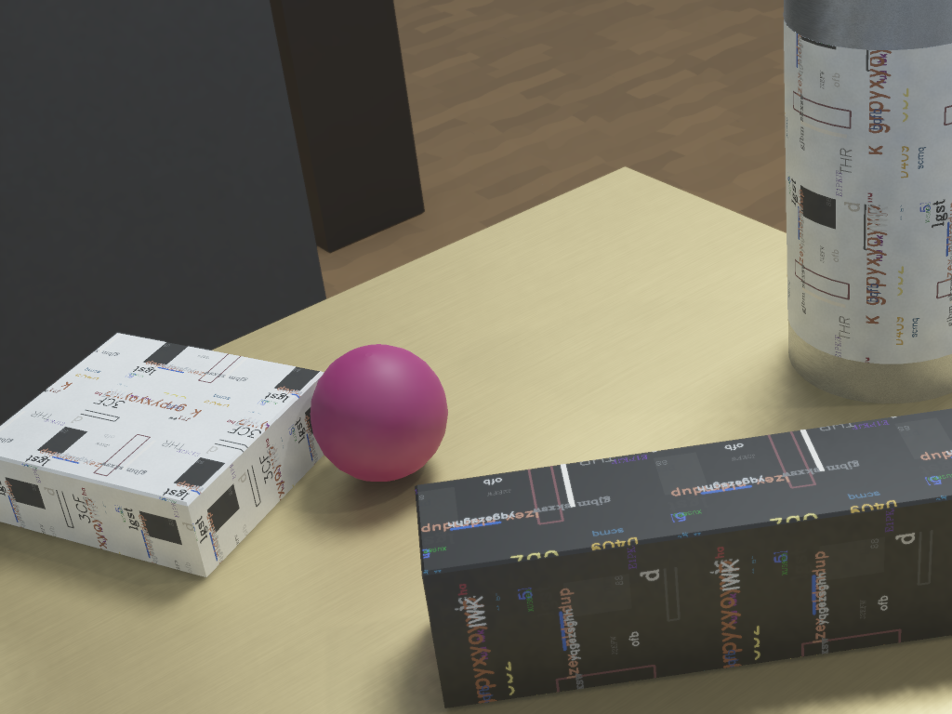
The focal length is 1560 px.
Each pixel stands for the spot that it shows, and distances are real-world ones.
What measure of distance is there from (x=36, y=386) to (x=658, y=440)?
520 mm

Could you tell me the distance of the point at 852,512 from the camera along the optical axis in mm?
379

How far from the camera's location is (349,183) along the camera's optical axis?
207.7 cm

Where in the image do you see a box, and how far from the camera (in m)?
(159, 451), 0.470 m

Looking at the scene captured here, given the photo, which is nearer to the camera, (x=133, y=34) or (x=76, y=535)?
(x=76, y=535)

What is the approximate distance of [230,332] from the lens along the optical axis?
0.974m

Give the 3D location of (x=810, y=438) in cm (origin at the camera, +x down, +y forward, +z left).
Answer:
(2.1, 40.6, -8.7)

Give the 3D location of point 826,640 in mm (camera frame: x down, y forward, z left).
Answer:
(73, 400, -90)

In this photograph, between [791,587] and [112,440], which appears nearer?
[791,587]

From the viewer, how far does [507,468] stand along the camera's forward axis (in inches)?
19.26

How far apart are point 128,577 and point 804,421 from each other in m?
0.214

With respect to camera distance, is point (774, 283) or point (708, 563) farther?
point (774, 283)

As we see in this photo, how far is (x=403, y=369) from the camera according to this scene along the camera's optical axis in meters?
0.471

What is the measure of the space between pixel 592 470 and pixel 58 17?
54.1 cm

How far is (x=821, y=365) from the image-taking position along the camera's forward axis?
0.501 metres

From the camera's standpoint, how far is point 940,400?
49.3 cm

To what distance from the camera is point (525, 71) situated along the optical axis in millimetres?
2589

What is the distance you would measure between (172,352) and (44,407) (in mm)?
46
